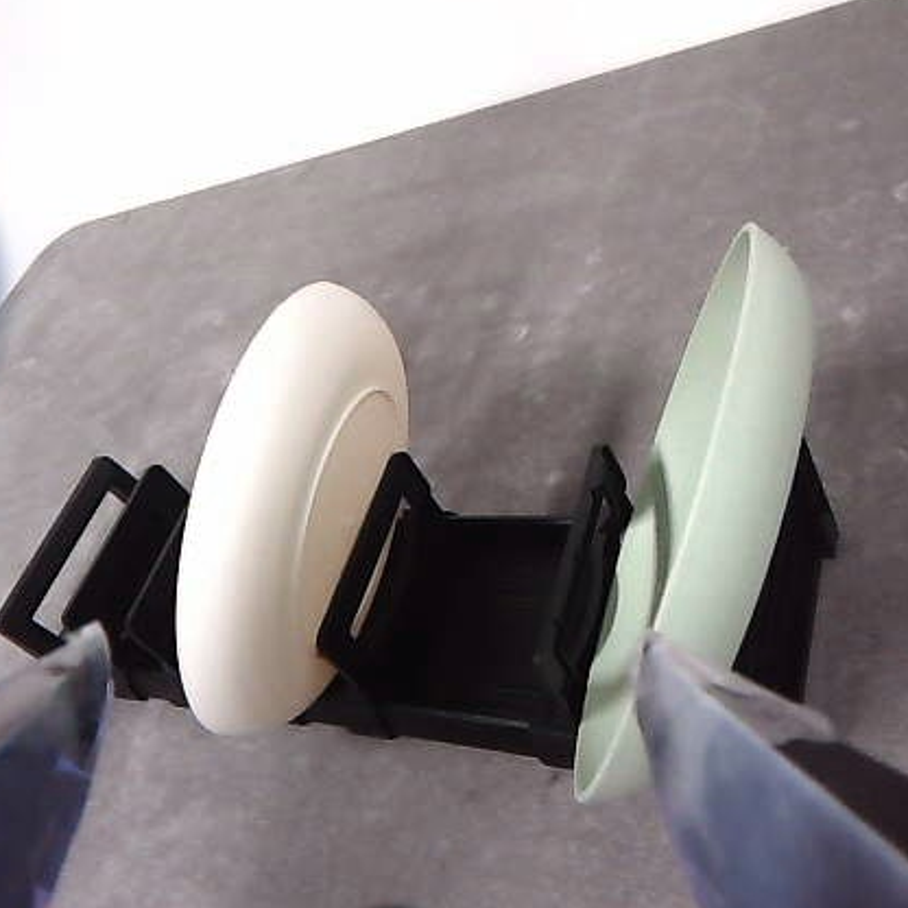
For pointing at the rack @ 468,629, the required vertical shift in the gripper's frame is down.
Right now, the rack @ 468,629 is 34.3 centimetres from the gripper tips.
